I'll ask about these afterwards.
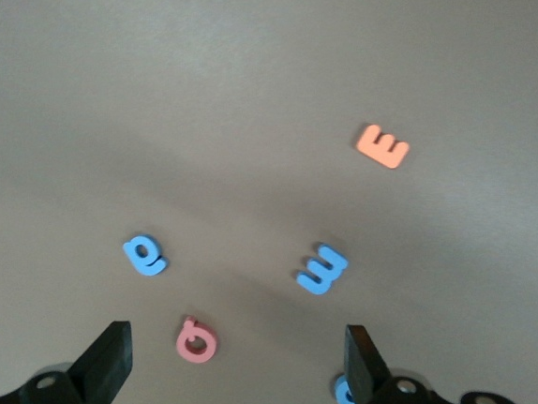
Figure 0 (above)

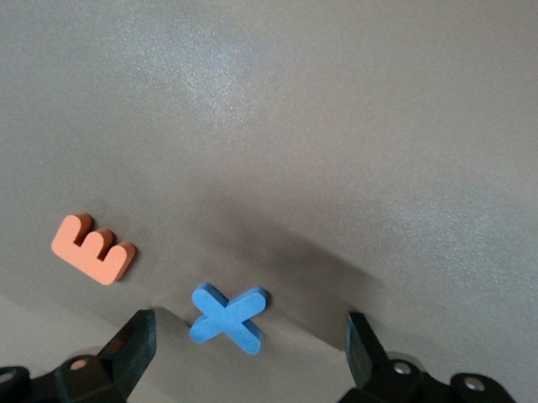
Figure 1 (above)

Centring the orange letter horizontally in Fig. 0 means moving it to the left.
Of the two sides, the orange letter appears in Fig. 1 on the left.
